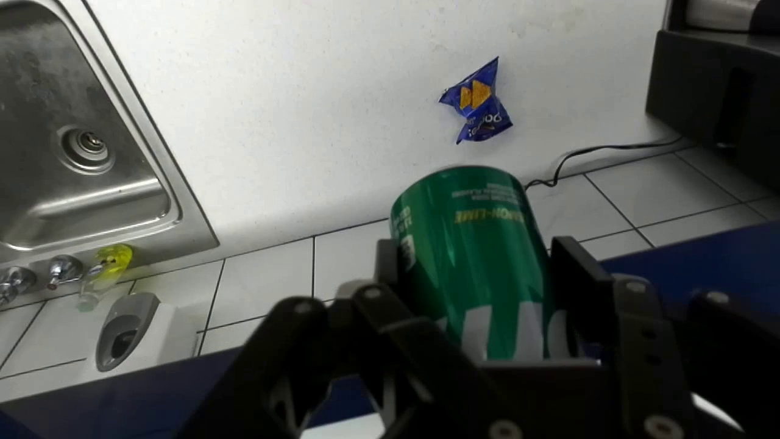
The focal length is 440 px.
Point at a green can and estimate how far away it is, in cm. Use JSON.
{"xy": [475, 272], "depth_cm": 13.6}
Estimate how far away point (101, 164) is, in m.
0.963
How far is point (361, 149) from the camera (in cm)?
87.4
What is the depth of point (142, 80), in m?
0.747
